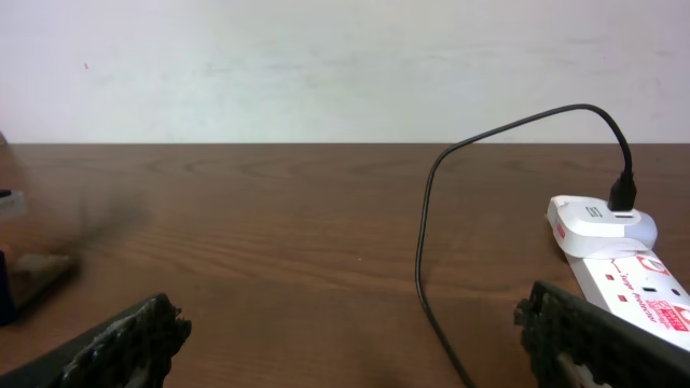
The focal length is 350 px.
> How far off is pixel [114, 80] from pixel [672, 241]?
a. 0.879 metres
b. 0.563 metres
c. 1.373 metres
a.
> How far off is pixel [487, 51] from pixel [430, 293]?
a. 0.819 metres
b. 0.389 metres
b.
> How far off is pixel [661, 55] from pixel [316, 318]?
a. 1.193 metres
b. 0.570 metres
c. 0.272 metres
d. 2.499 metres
b.
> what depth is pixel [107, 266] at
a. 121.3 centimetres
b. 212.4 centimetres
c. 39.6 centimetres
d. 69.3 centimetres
c.
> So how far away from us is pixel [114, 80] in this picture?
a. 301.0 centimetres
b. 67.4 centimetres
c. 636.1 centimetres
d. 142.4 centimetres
b.
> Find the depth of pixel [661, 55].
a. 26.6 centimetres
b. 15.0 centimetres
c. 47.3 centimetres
c.
